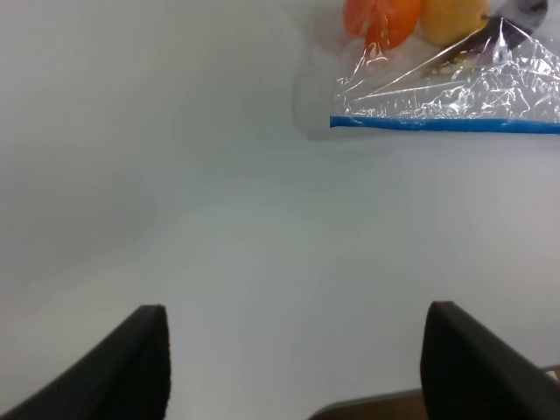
The 3D distance between the spot at (85, 105) and the spot at (360, 21) comes to 10.8 inches.
Measured point to point, the spot at (144, 115) and the spot at (382, 26) are 9.4 inches apart.
From the spot at (284, 314) to the spot at (474, 262) it is 6.6 inches.
In camera coordinates, the spot at (85, 105) has a depth of 19.3 inches.
Looking through the camera, the spot at (382, 26) is about 19.8 inches away.
